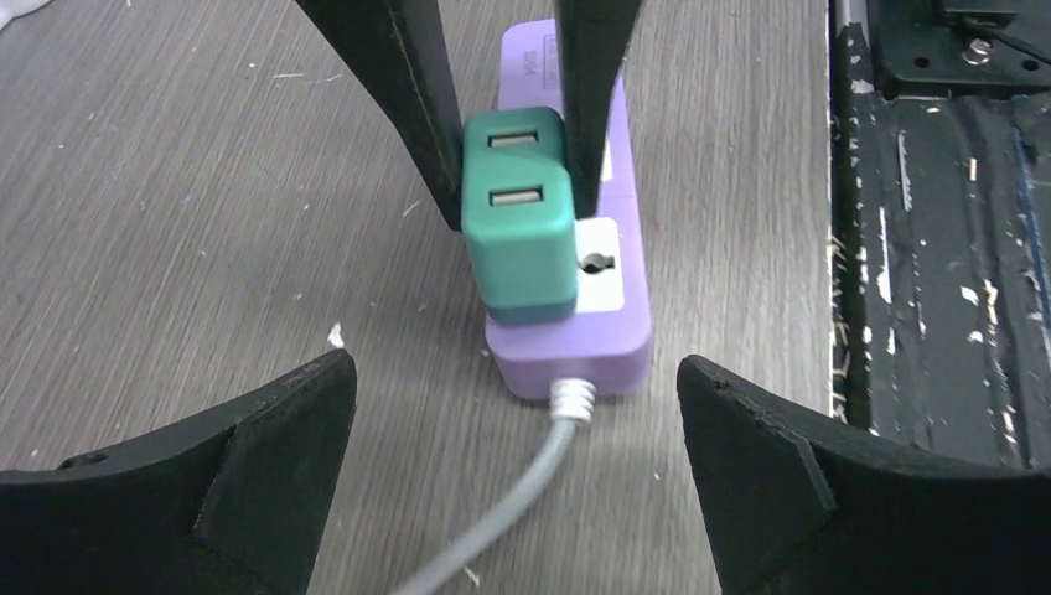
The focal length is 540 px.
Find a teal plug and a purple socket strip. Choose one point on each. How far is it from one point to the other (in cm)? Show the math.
Teal plug: pixel (519, 216), depth ≈ 11.9 cm
Purple socket strip: pixel (593, 347), depth ≈ 15.2 cm
Gap in the image plane ≈ 3.8 cm
Depth gap = 15.2 - 11.9 = 3.3 cm
Total distance = sqrt(gap in the image plane^2 + depth gap^2) = sqrt(3.8^2 + 3.3^2) = 5.0 cm
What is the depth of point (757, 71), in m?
0.25
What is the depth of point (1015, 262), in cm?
19.7
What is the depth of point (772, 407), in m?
0.10
